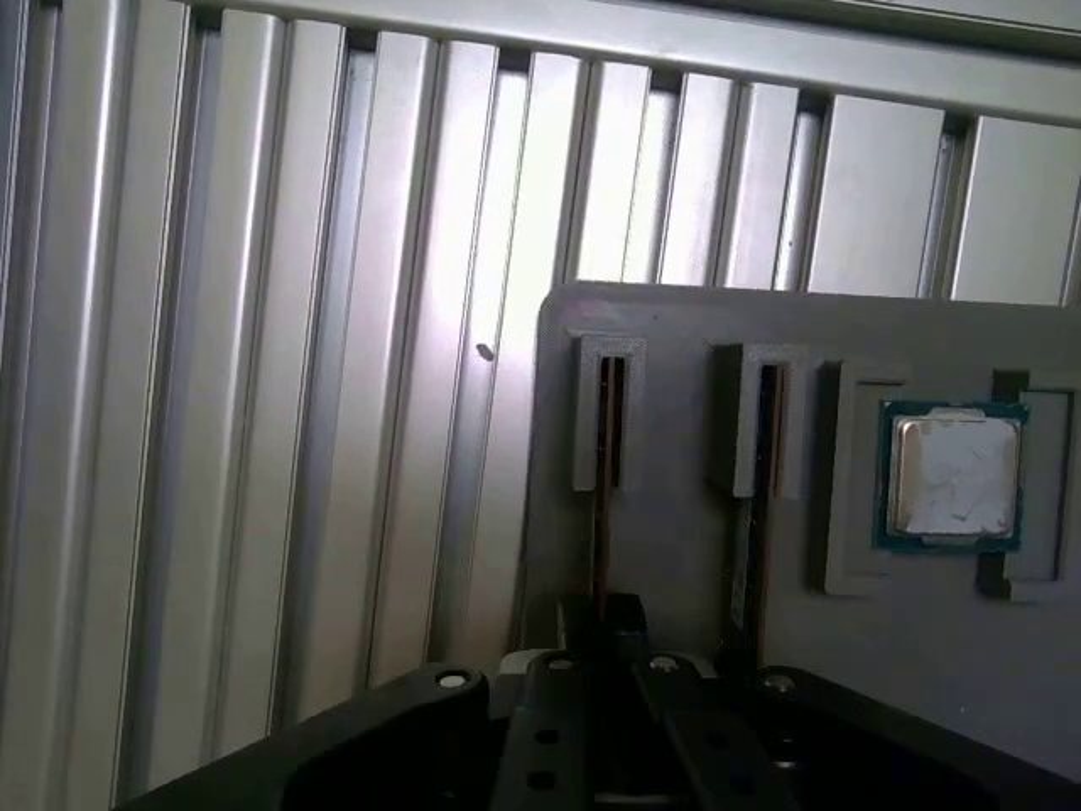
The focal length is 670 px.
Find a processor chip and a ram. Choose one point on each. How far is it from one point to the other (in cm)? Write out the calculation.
Processor chip: pixel (955, 478), depth: about 16.0 cm
Ram: pixel (603, 509), depth: about 16.6 cm
Gap in the image plane: about 8.5 cm
Depth gap = 16.6 - 16.0 = 0.6 cm
Distance = sqrt(gap in the image plane^2 + depth gap^2) = sqrt(8.5^2 + 0.6^2) = 8.5 cm
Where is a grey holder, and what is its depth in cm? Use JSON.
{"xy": [676, 560], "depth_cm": 17.1}
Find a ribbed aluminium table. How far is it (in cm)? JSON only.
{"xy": [255, 424], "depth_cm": 17.3}
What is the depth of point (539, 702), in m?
0.103
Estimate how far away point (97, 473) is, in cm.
17.3
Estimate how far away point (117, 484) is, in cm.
17.3
